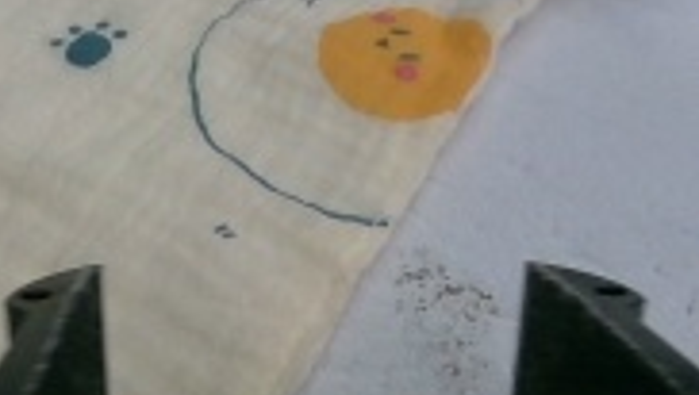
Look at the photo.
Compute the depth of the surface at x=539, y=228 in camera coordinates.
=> The distance from the camera to the surface at x=539, y=228 is 15.6 centimeters.
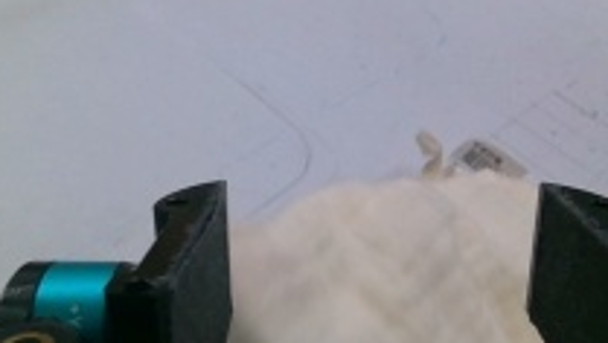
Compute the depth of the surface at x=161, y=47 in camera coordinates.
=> The distance from the camera to the surface at x=161, y=47 is 31.1 centimeters.
